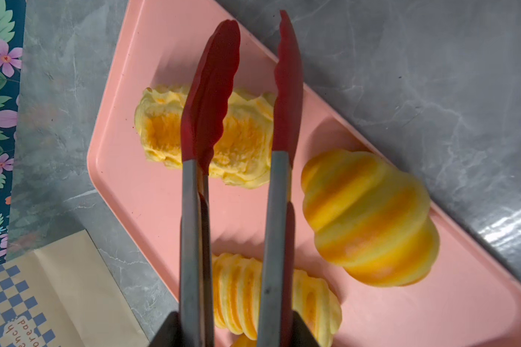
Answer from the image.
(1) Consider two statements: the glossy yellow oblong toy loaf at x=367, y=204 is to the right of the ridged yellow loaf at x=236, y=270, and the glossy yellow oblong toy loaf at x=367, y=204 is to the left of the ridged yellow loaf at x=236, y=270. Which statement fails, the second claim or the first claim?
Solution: The second claim
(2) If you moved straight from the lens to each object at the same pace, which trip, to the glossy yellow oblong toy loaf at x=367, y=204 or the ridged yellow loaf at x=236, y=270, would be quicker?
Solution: The glossy yellow oblong toy loaf
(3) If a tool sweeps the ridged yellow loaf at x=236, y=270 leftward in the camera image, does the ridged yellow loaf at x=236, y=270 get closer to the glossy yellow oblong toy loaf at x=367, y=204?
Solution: No
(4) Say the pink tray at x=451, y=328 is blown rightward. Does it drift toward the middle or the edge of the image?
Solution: The edge
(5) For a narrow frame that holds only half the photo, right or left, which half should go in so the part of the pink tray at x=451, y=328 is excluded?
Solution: Left
